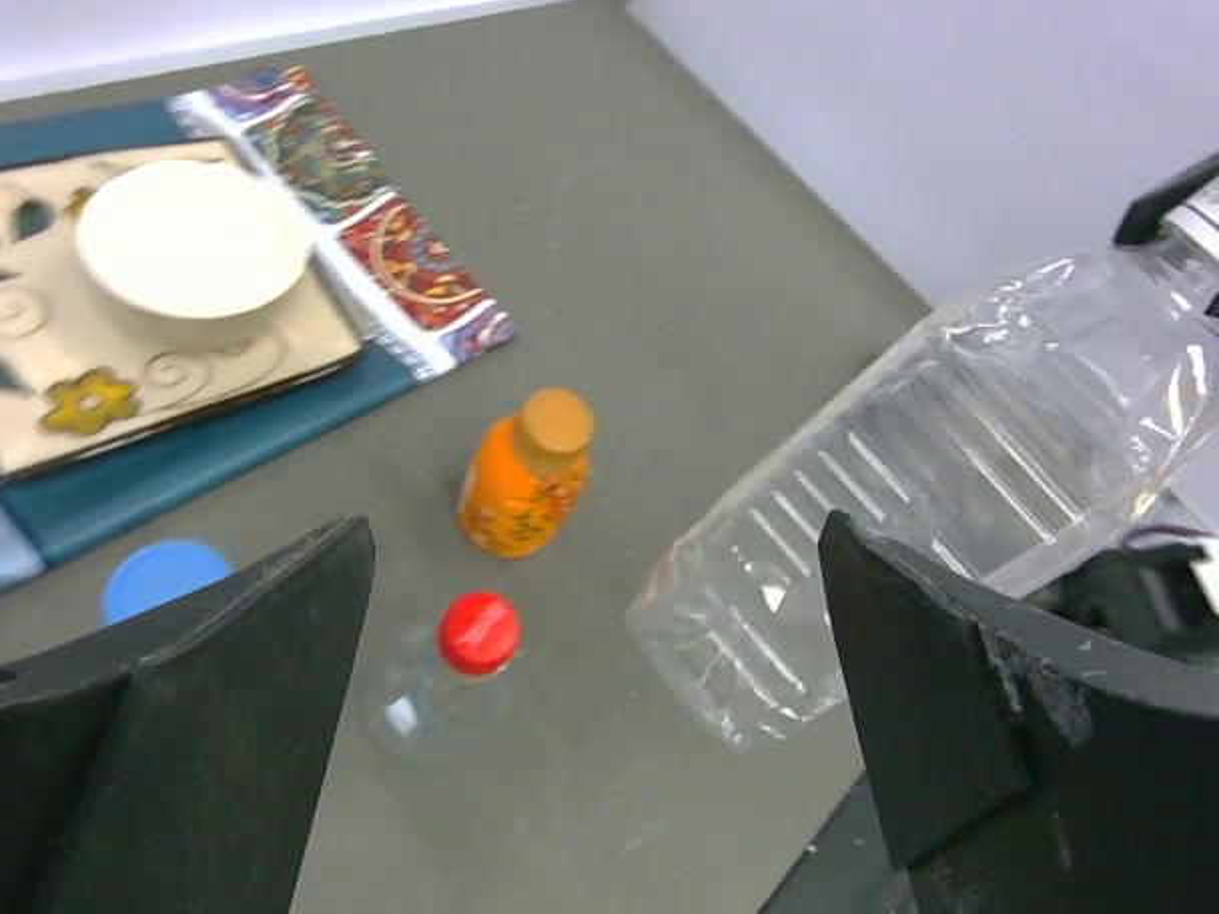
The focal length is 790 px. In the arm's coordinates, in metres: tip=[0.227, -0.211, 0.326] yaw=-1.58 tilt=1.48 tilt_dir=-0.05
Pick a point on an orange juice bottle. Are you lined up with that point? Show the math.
Orange juice bottle: at (530, 468)
Going straight down, the gripper lands at: (398, 803)
Offset right in the image ≈ 0.036 m
Offset up in the image ≈ 0.148 m
Image right, in the arm's axes = (cos(yaw), sin(yaw)) = (cos(-1.58), sin(-1.58)) = (-0.009, -1.000)
Image up, in the arm's axes = (-sin(yaw), cos(yaw)) = (1.000, -0.009)
Move = offset right × image right + offset up × image up = 0.036 × (-0.009, -1.000) + 0.148 × (1.000, -0.009) = (0.148, -0.037) m
Target = tip + move = (0.227, -0.211) + (0.148, -0.037) = (0.375, -0.248) m
Length of the move = √(0.148² + (-0.037)²) = 0.153 m
Lined up (within 0.02 m)? 0.153 ≥ 0.02, so no
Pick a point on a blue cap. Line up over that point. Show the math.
Blue cap: at (165, 572)
Going straight down, the gripper lands at: (398, 803)
Offset right in the image ≈ -0.090 m
Offset up in the image ≈ 0.017 m
Image right, in the arm's axes = (cos(yaw), sin(yaw)) = (cos(-1.58), sin(-1.58)) = (-0.009, -1.000)
Image up, in the arm's axes = (-sin(yaw), cos(yaw)) = (1.000, -0.009)
Move = offset right × image right + offset up × image up = -0.090 × (-0.009, -1.000) + 0.017 × (1.000, -0.009) = (0.018, 0.090) m
Target = tip + move = (0.227, -0.211) + (0.018, 0.090) = (0.245, -0.121) m
Length of the move = √(0.018² + 0.090²) = 0.092 m
Already lined up (within 0.02 m)? 0.092 ≥ 0.02, so no
